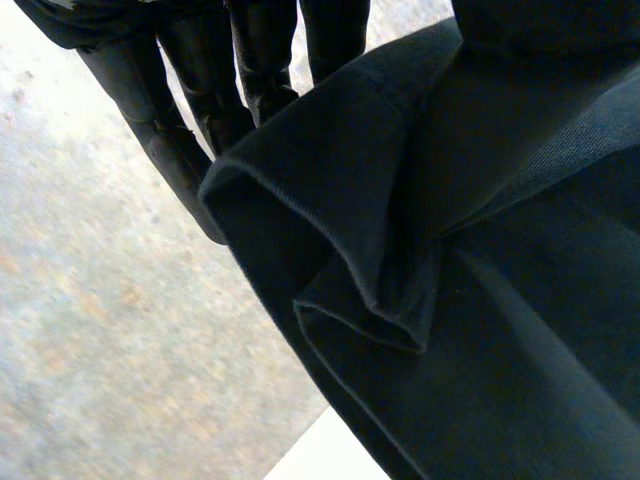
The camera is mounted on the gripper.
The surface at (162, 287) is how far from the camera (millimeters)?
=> 692 mm
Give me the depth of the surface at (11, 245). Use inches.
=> 24.3 in
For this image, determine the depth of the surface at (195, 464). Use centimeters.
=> 68.9 cm
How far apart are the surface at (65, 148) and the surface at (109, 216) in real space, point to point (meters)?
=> 0.127 m
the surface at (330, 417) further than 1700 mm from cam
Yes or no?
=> No
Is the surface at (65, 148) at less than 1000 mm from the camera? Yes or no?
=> Yes
